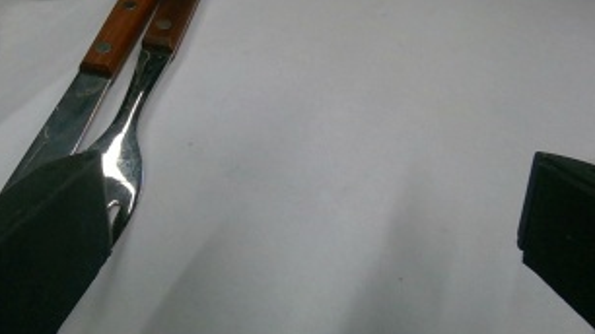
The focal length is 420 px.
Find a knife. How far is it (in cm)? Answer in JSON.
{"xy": [72, 111], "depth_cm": 14.8}
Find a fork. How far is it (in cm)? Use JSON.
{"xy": [117, 164], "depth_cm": 14.1}
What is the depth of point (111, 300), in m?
0.117
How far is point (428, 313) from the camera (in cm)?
12.3
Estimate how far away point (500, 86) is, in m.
0.182
